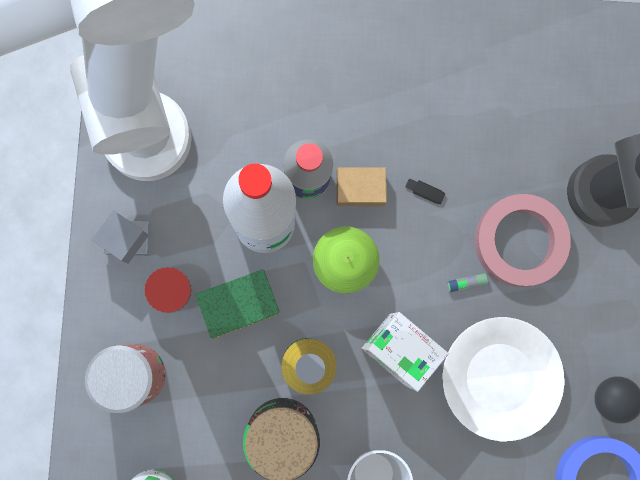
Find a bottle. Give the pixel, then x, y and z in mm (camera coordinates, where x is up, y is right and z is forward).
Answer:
(308, 168), at (80, -13, 938)

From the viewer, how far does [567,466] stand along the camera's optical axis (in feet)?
3.339

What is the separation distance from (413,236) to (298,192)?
161mm

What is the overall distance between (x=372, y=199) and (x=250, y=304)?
197 millimetres

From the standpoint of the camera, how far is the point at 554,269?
1.044 metres

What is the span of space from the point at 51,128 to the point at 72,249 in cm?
95.0

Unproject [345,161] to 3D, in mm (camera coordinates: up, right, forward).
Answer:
(100, 33, 1074)

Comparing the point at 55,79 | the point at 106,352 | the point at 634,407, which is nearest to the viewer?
the point at 106,352

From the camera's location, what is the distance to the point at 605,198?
3.324 ft

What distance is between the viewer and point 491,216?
1049 millimetres

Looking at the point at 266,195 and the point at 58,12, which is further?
the point at 266,195

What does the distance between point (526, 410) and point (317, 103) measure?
1.530 ft

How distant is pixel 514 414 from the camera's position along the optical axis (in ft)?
3.411

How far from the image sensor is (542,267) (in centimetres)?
104.4

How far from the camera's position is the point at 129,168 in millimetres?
1028

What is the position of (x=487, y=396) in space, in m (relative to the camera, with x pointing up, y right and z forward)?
(-0.194, 0.208, 1.044)

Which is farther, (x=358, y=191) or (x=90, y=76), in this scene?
(x=358, y=191)

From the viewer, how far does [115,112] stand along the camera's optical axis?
0.831m
